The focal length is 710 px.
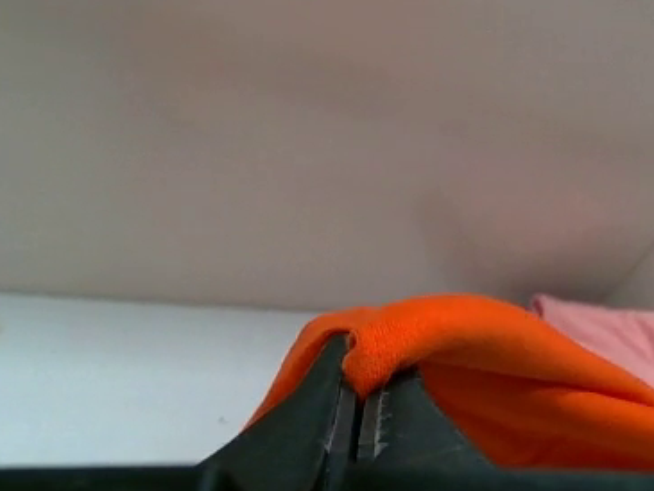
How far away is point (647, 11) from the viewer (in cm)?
72.0

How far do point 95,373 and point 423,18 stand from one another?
0.509 m

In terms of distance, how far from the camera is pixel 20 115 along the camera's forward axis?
0.668 metres

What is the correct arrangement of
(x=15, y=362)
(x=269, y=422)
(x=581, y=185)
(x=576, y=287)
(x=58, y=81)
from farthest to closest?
1. (x=576, y=287)
2. (x=581, y=185)
3. (x=15, y=362)
4. (x=58, y=81)
5. (x=269, y=422)

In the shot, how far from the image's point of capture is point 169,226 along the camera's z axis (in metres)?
0.803

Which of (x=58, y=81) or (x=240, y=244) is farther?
(x=240, y=244)

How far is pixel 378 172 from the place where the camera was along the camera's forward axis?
81.1 centimetres

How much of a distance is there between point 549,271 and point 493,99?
1.184 feet

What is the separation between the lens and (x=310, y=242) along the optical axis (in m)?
0.871

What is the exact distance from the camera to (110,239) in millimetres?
799

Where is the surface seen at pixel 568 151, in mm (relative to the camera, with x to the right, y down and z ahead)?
(299, -117, 849)

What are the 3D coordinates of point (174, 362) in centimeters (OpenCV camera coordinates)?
(-17.6, 13.7, 83.6)

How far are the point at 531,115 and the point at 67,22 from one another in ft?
1.591

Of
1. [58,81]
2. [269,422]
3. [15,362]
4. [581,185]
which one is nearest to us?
[269,422]

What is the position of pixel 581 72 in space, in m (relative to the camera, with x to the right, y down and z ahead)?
(0.282, -0.192, 0.762)

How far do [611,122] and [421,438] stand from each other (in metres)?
0.832

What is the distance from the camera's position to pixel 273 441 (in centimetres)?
8.8

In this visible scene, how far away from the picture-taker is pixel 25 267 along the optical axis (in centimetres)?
80.2

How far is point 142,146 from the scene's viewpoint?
0.719 m

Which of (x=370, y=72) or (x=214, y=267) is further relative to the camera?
(x=214, y=267)

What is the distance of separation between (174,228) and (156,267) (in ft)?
0.212

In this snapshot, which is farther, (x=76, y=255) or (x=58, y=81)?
(x=76, y=255)

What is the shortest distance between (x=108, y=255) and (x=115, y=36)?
0.271 m
